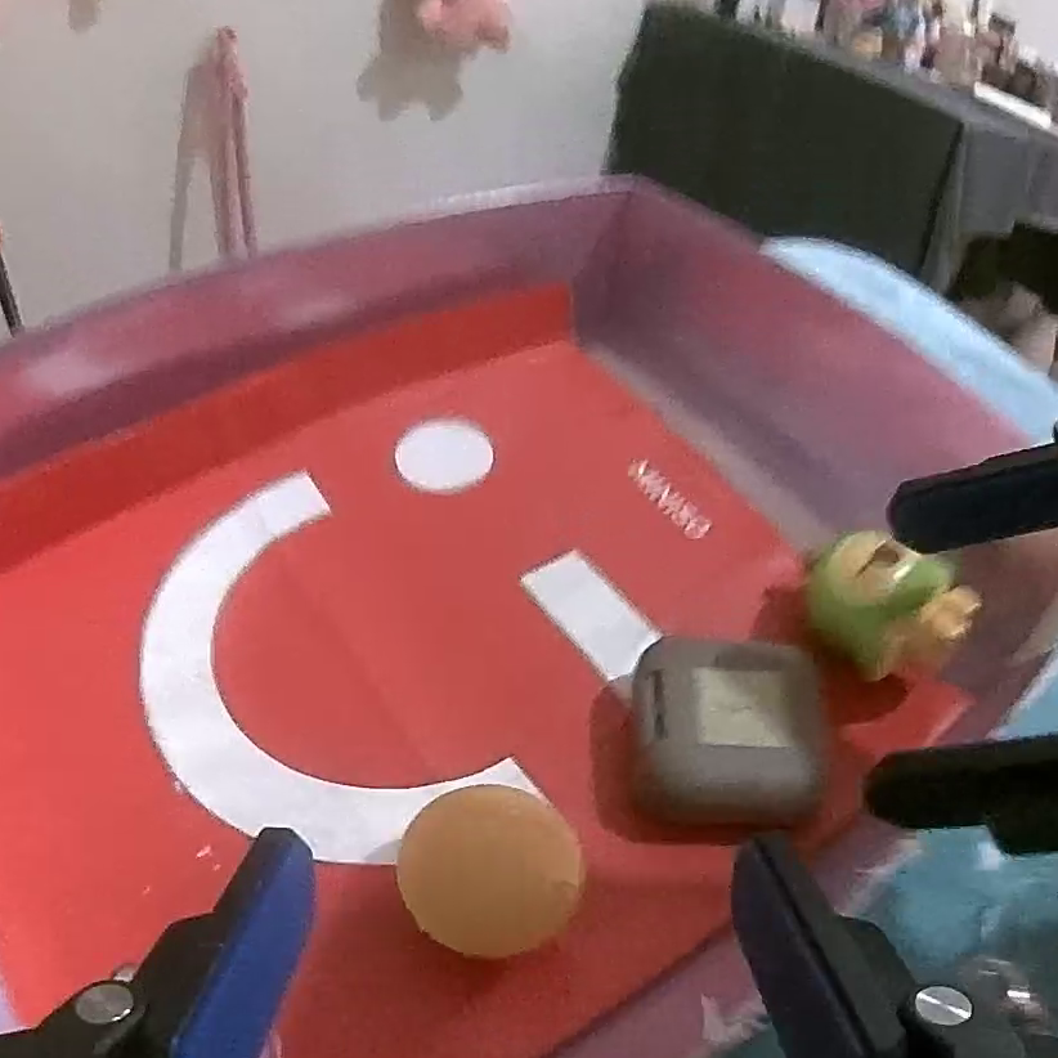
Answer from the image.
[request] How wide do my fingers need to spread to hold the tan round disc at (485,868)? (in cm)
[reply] 3.8cm
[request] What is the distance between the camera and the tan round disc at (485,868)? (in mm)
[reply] 155mm
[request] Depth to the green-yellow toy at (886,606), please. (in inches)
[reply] 7.6in
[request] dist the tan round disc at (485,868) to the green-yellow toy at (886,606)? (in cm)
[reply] 12.3cm
